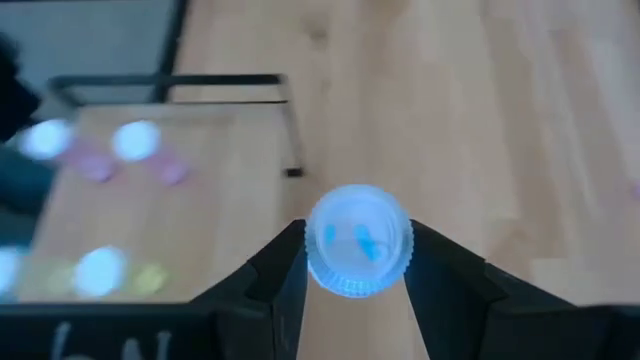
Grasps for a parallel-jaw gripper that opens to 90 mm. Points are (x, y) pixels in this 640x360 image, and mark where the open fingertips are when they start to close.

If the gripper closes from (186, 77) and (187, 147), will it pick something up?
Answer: No

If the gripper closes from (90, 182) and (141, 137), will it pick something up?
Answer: No

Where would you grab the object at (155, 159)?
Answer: [[134, 181], [180, 134]]

